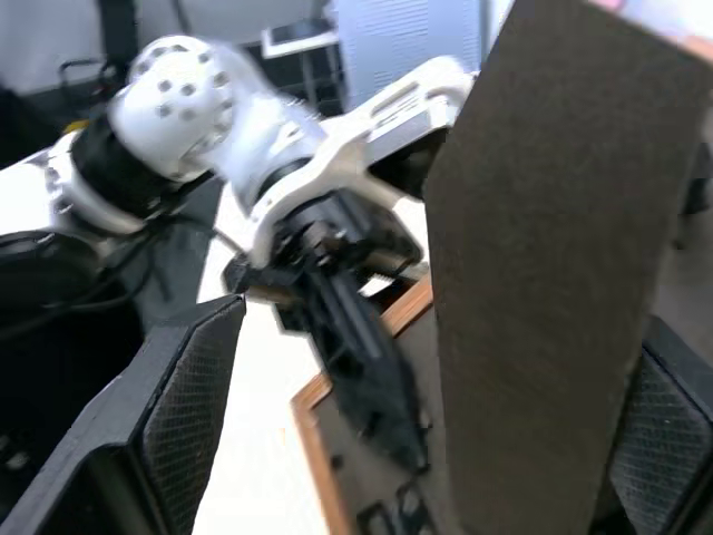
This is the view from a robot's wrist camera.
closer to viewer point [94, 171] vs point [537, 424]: point [537, 424]
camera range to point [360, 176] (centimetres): 16.9
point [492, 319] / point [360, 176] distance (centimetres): 10.2
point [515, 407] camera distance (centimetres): 8.3
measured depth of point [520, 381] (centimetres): 8.0
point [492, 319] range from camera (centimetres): 7.9
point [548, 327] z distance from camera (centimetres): 7.3
